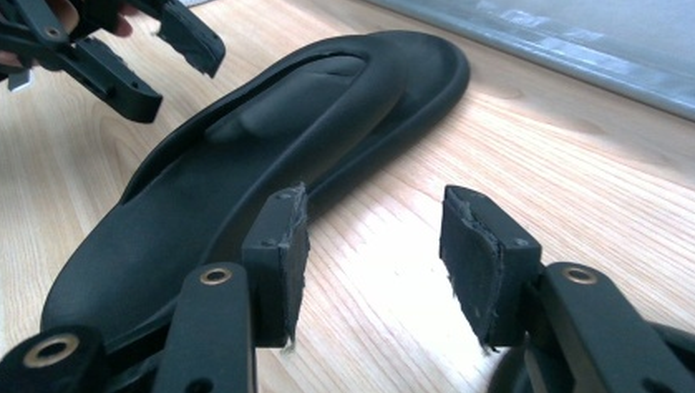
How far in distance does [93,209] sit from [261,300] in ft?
0.77

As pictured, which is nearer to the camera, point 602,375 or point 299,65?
point 602,375

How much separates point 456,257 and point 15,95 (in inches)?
18.30

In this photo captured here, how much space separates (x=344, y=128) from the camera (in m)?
0.17

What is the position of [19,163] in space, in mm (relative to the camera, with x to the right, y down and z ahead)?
(-270, -27, 293)

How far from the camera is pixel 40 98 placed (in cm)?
34.7

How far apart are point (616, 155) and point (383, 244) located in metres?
0.13

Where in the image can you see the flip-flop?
(269,163)

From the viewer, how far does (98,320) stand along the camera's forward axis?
0.545 feet

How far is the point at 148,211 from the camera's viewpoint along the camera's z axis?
199 mm

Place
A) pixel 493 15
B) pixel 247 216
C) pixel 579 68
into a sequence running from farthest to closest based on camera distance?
pixel 493 15
pixel 579 68
pixel 247 216

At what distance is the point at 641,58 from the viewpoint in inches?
8.69

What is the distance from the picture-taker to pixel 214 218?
0.597 ft

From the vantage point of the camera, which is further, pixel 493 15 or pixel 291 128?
pixel 493 15

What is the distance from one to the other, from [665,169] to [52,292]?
0.32 metres

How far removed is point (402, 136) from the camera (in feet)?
0.68

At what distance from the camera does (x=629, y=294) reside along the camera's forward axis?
0.506 feet

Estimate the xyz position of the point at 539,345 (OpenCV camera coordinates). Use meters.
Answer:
(0.038, 0.030, 0.072)
